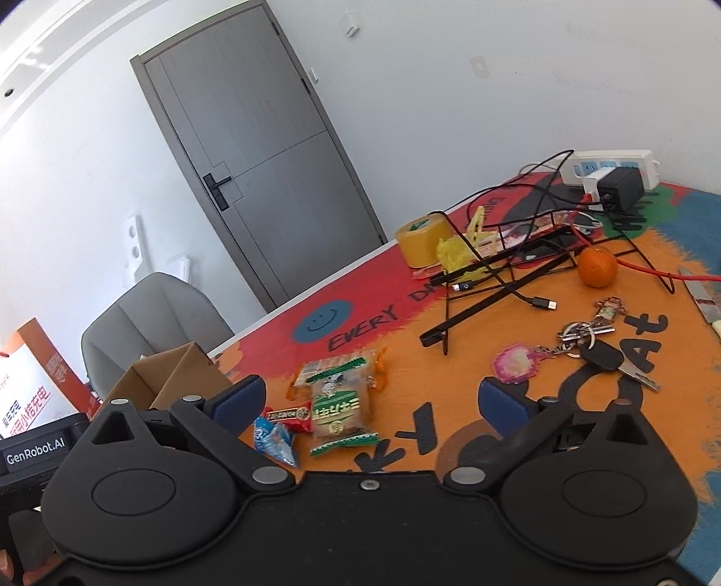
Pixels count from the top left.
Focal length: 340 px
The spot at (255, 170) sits 171 cm from the camera.
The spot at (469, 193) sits 99 cm from the camera.
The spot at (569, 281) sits 30 cm from the camera.
